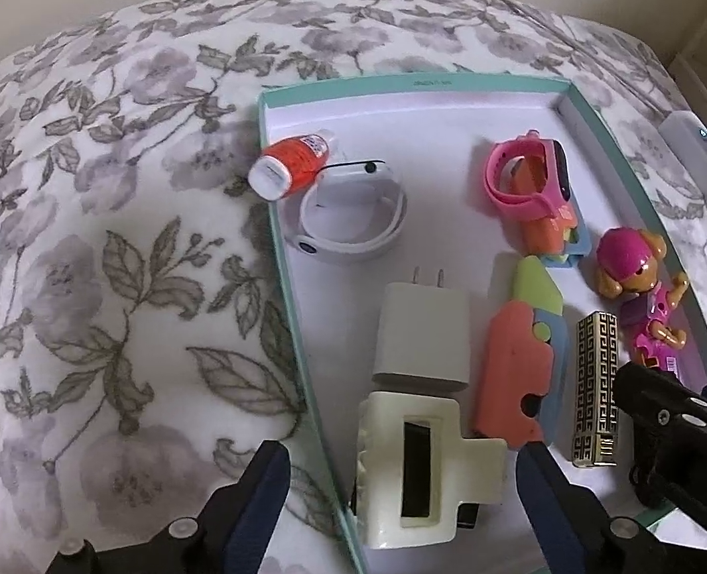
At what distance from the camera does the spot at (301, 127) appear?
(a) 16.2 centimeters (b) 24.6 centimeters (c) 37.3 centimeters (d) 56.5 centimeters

b

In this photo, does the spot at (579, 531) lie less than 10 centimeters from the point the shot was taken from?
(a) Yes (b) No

a

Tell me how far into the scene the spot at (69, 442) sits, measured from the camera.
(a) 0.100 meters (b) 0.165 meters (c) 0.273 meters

b

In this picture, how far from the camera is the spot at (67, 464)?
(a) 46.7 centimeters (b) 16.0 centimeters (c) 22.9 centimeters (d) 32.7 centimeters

b

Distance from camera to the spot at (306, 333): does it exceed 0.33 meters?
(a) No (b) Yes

a

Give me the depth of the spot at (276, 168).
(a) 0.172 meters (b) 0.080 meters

a

